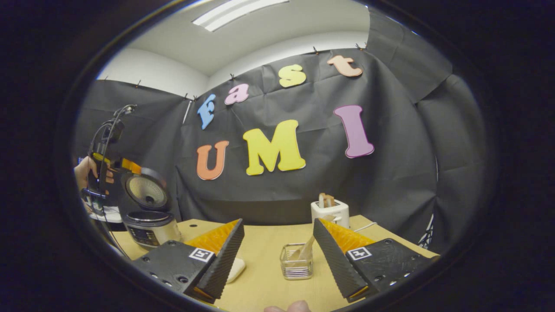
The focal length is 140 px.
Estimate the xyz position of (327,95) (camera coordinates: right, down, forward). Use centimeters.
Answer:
(30.5, -48.4, 69.1)

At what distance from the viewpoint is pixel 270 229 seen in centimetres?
71.1

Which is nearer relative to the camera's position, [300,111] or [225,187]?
[300,111]

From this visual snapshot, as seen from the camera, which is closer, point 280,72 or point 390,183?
point 390,183

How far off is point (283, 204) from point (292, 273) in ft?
1.612

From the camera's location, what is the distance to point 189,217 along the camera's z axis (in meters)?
1.026

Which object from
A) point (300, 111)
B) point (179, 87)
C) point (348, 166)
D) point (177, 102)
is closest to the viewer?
point (348, 166)

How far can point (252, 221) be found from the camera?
80.7 cm

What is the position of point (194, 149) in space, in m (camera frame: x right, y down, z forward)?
(-0.686, -0.191, 1.076)

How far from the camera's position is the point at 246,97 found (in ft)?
3.079

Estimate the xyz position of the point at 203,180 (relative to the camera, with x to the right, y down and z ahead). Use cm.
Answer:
(-53.8, 9.8, 97.0)

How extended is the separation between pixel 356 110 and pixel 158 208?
3.514 ft

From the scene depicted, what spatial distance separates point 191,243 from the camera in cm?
8.3

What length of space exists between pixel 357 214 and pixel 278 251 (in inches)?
18.70

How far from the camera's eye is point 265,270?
30.8 centimetres

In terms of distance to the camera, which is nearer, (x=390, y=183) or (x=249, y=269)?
(x=249, y=269)

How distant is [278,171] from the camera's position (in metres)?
0.762

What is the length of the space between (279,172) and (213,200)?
20.80 inches

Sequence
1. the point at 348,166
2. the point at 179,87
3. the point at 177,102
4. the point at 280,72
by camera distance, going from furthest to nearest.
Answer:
the point at 179,87, the point at 177,102, the point at 280,72, the point at 348,166

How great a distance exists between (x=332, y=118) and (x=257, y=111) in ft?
1.581

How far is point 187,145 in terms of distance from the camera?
1108mm

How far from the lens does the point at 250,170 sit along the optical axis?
32.69 inches

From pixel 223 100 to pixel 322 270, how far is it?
1.374 meters
